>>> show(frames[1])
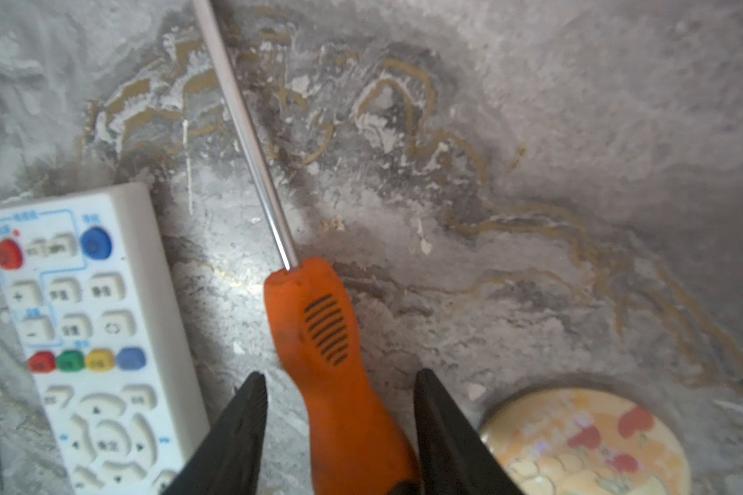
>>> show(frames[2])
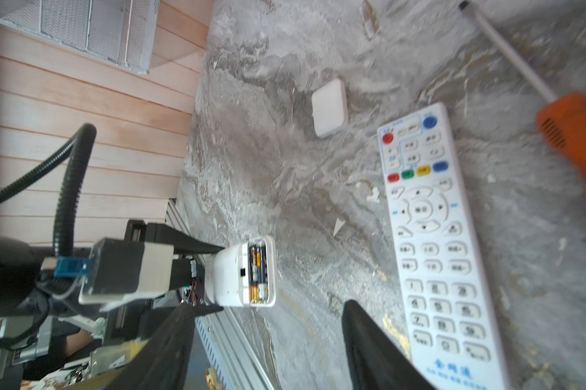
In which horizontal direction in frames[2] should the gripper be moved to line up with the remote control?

right

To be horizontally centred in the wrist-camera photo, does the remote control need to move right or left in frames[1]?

right

